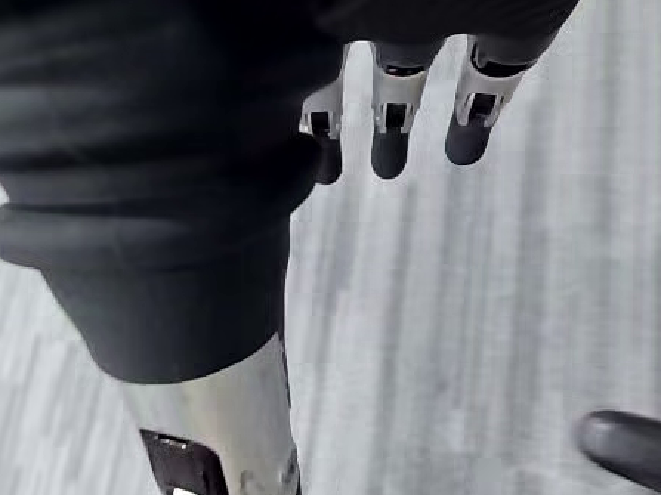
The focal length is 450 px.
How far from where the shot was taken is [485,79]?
0.479ft

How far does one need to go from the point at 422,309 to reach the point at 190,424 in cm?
58.3

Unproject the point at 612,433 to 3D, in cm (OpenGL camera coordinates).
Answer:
(31.5, -20.8, -49.4)

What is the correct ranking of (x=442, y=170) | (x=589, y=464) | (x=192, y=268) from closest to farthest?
(x=192, y=268), (x=589, y=464), (x=442, y=170)

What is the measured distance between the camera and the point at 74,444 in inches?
33.49

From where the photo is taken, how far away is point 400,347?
2.069ft

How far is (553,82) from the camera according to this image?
2.086ft

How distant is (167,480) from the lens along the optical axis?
79 millimetres

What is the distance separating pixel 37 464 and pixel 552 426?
0.963 metres

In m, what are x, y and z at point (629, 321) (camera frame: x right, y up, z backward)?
(0.350, -0.087, -0.525)

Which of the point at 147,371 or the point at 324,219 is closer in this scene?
the point at 147,371

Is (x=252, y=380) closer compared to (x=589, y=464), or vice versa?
(x=252, y=380)

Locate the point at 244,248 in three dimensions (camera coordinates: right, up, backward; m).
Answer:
(-0.012, 0.000, -0.064)

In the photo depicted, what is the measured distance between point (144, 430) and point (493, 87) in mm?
143

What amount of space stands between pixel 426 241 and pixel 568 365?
241mm

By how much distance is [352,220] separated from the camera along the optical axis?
2.375 feet

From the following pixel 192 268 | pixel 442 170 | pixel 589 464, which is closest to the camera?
pixel 192 268

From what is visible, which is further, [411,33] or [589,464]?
[589,464]

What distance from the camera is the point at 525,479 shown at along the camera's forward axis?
0.524 metres

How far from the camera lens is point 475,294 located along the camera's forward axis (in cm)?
60.4

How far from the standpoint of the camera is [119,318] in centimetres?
6.4

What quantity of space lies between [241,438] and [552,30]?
102mm
